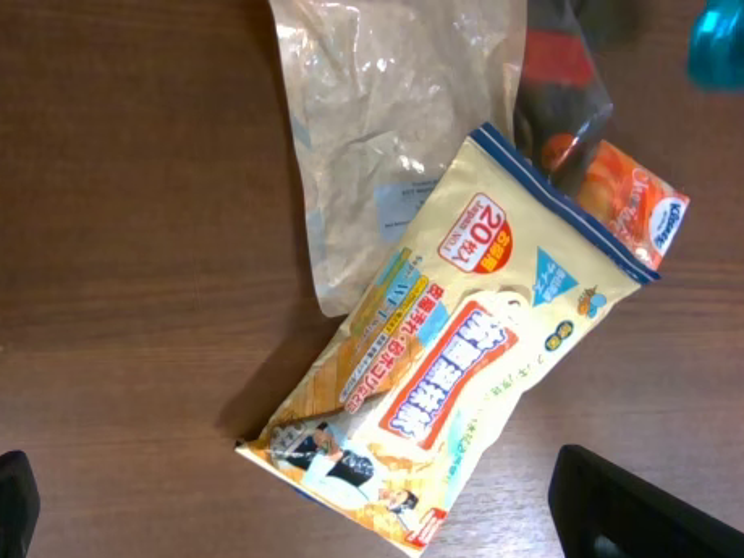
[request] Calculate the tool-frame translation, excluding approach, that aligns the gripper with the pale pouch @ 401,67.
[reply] right: 57mm, up: 57mm
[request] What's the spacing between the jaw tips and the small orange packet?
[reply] 305mm
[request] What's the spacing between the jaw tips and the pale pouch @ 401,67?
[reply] 253mm
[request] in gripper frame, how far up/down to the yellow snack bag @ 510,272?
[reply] down: 39mm
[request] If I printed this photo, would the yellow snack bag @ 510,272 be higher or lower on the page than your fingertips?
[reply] higher
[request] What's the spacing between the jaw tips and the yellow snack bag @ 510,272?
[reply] 216mm
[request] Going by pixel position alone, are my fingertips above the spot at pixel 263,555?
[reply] yes
